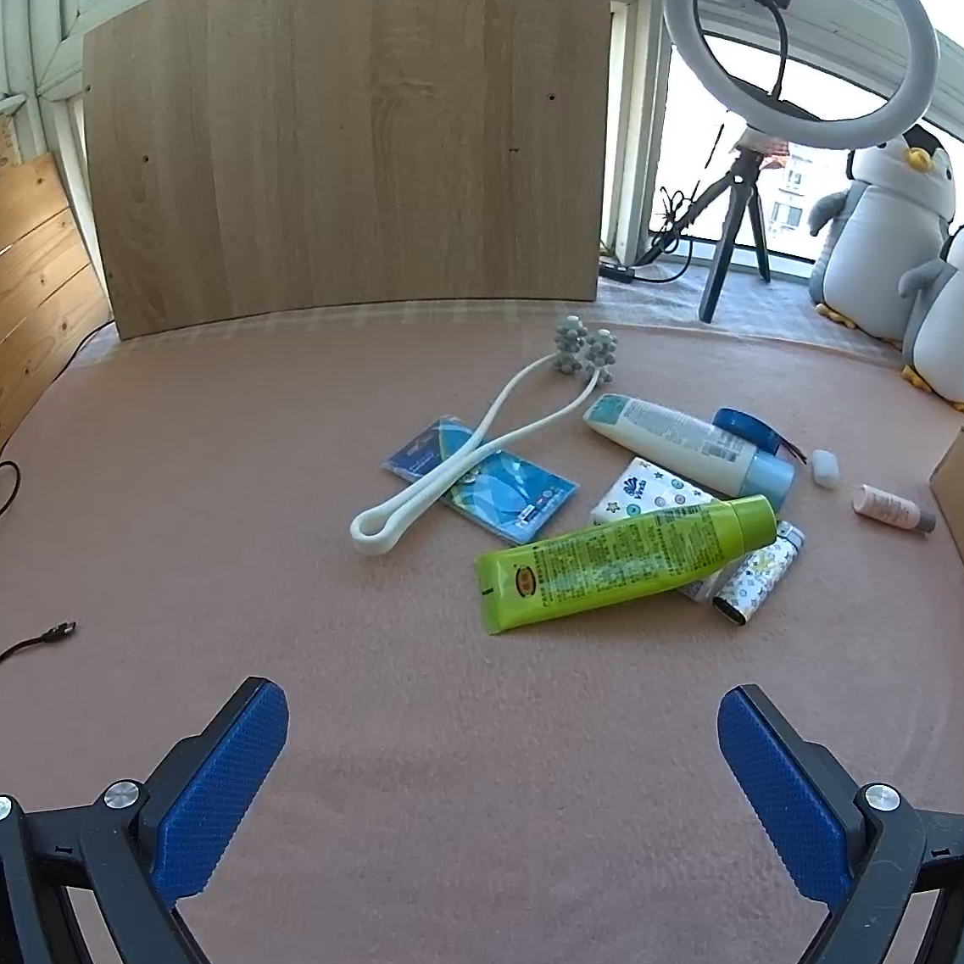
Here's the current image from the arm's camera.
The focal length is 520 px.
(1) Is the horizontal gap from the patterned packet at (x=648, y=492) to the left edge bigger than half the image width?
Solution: yes
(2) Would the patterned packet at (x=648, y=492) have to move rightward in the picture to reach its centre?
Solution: no
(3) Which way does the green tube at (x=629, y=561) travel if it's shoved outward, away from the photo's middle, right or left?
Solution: right
